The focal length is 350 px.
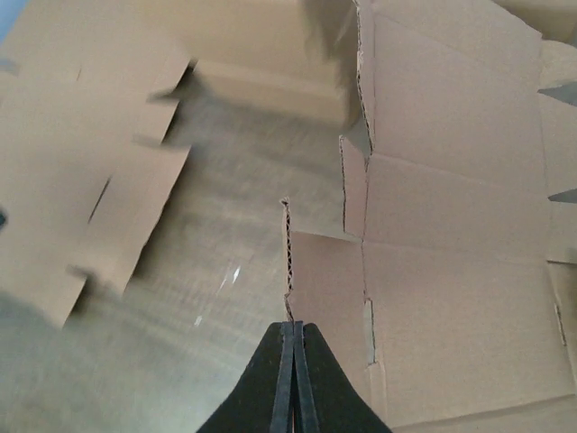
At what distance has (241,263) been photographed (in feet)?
1.259

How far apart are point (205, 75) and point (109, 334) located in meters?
0.315

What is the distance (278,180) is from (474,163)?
0.723 ft

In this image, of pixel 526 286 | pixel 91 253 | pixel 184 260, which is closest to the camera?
pixel 526 286

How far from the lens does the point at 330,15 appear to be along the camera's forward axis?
0.892 ft

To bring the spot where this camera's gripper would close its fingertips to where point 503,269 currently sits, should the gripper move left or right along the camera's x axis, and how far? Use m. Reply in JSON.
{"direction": "right", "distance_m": 0.140}

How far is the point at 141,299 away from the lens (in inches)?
15.67

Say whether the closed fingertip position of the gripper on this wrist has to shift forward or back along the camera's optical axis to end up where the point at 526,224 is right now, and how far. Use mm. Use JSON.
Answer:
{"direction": "forward", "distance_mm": 137}

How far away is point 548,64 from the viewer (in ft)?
0.824

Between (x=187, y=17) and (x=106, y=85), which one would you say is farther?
(x=106, y=85)

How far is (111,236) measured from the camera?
429 millimetres

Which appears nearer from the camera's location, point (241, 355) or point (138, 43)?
point (241, 355)

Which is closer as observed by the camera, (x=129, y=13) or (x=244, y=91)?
(x=244, y=91)

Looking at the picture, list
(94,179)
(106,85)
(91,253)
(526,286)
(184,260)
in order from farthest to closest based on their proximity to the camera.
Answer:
(106,85) → (94,179) → (91,253) → (184,260) → (526,286)

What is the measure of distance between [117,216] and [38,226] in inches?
4.71

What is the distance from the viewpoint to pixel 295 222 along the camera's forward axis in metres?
0.384

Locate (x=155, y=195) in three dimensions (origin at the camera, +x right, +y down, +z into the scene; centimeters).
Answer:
(-15.4, -2.5, 41.1)

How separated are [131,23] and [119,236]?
335mm

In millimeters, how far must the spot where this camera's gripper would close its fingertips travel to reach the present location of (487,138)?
206

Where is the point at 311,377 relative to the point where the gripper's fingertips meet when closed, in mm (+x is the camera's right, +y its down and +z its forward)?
(3, -4, -30)

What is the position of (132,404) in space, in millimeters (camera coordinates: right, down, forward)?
(-162, 197, 366)

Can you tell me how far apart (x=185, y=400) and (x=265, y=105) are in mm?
338

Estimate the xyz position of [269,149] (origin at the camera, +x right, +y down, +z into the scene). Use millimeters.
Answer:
(-21, -80, 417)

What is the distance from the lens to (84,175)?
0.467 m

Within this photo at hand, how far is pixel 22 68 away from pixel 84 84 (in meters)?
0.130

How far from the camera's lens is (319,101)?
14.59 inches

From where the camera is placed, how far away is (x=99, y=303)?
1.340 ft
